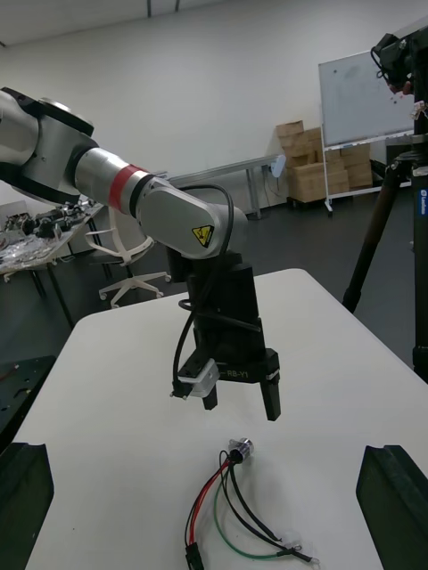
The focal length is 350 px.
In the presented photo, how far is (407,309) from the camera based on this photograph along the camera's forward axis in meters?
2.36

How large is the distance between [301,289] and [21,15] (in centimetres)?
488.0

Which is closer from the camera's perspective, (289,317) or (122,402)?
(122,402)

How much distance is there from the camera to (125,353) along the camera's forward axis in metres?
0.86

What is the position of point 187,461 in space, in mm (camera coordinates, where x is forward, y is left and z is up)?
(517, 32, -261)

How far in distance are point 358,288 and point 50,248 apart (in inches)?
88.94

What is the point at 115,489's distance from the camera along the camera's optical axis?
0.50 m

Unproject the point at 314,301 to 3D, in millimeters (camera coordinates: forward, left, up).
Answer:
(915, -275, -41)

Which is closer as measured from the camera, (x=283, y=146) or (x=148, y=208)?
(x=148, y=208)

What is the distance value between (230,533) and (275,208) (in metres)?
5.61

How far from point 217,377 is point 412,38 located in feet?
2.71

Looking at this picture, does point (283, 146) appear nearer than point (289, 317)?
No

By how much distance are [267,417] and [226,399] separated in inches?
7.66

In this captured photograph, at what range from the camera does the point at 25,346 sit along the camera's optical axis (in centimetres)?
281.3

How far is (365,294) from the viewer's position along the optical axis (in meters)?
2.67

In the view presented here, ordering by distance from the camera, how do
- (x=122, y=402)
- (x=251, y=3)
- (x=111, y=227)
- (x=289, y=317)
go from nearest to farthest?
(x=122, y=402) < (x=289, y=317) < (x=111, y=227) < (x=251, y=3)

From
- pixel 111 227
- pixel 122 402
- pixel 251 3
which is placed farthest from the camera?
pixel 251 3

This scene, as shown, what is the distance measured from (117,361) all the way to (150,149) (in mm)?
4733

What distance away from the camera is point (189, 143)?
198.03 inches

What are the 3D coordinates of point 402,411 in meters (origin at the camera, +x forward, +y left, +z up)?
(0.523, -0.291, -0.190)

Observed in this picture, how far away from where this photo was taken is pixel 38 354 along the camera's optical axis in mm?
2639

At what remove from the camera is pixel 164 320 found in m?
1.00

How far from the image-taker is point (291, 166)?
5.11m
